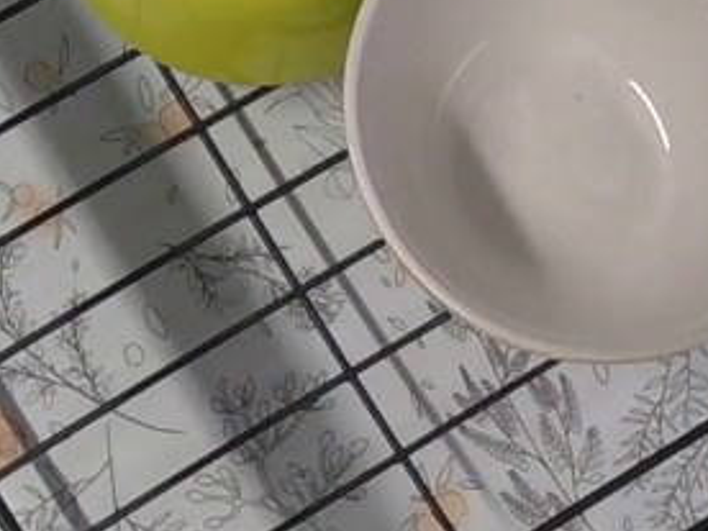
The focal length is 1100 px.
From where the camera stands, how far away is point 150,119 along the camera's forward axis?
0.328 meters

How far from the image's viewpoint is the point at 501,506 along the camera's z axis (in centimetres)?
32.4

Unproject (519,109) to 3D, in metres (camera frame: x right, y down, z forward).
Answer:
(0.045, -0.042, 0.301)

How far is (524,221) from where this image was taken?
0.986ft

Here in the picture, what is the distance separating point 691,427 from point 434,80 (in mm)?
134

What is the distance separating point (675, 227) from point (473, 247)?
0.055 meters

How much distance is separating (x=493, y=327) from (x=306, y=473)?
10.1 centimetres

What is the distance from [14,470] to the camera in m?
0.316

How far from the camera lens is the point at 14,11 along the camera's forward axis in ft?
1.072

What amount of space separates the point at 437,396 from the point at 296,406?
0.042 m

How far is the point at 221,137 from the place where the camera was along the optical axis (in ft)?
1.076

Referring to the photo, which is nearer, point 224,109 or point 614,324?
point 614,324

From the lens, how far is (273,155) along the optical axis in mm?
328

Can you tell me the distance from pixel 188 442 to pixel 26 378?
0.050 metres

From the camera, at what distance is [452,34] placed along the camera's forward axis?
282 millimetres

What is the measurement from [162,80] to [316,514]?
0.442 feet

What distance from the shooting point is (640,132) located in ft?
0.983

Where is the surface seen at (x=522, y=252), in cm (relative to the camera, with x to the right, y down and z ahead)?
(4.5, -0.3, 29.6)

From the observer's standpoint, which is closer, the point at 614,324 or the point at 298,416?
the point at 614,324

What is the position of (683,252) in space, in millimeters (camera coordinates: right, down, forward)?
(86, -3, 285)
